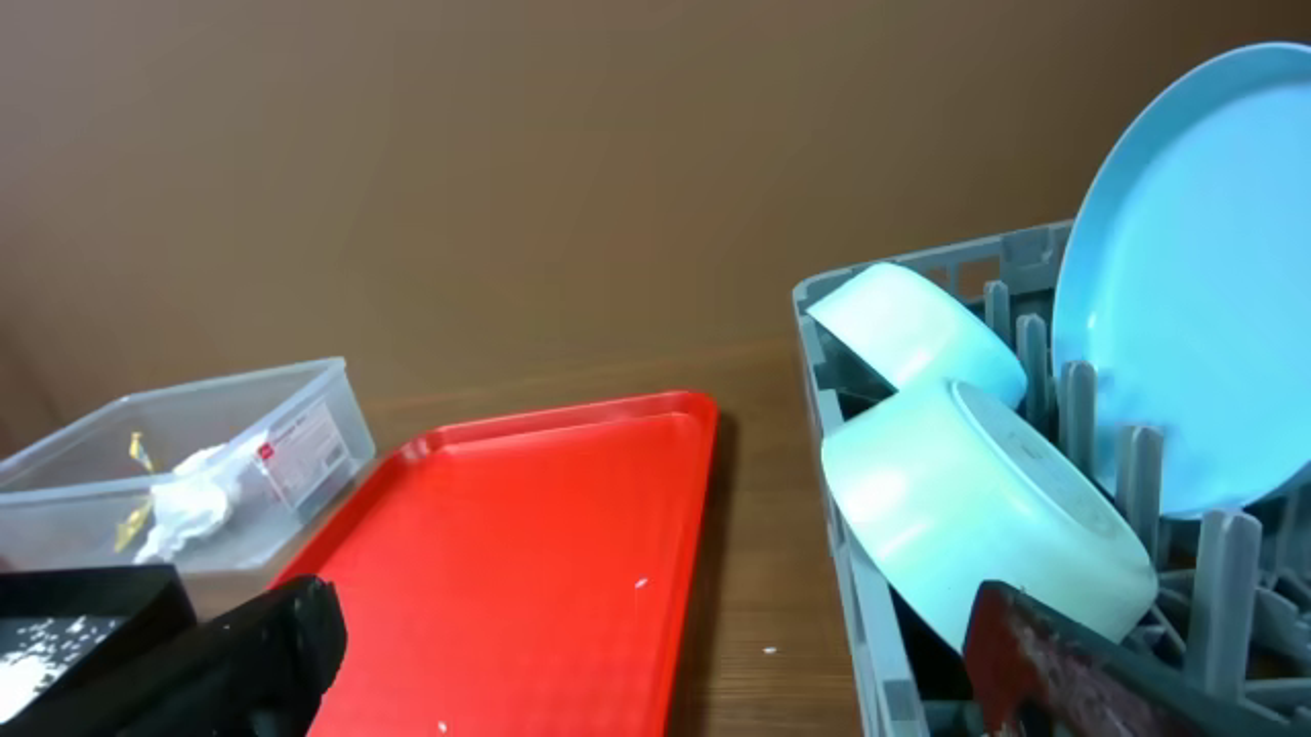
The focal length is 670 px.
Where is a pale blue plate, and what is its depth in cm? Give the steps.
Position in the image: (1185, 269)
Endpoints: (1181, 78), (1181, 516)
Size in the image = 516 - 78 = 438 px
Actual size ≈ 19.9 cm
Distance = focal length · actual size / size in the image = 670 · 19.9 / 438 = 30.4 cm
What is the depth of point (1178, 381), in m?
0.308
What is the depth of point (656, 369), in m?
0.629
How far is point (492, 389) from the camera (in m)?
0.692
